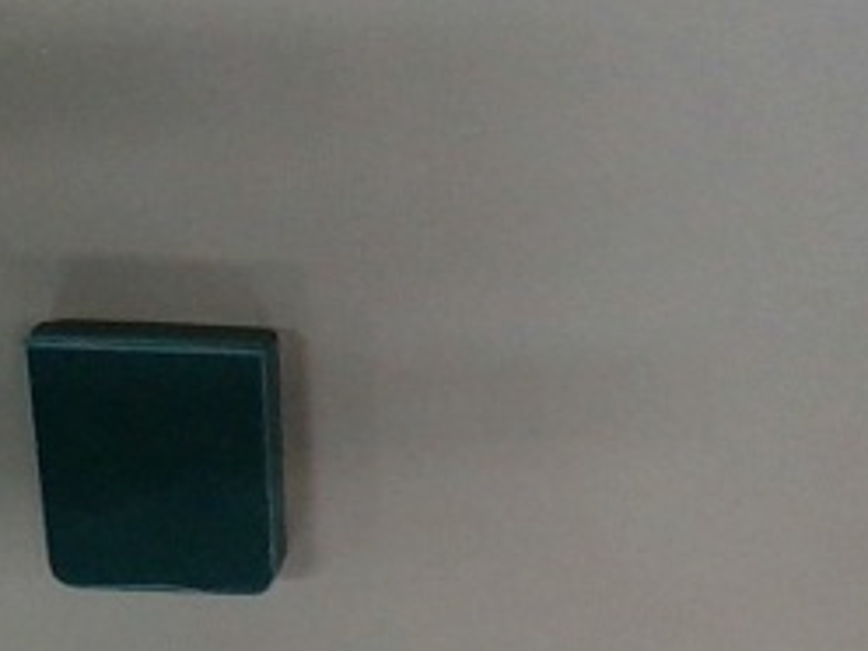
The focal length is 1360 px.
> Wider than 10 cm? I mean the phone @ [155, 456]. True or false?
False
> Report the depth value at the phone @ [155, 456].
40.2 cm
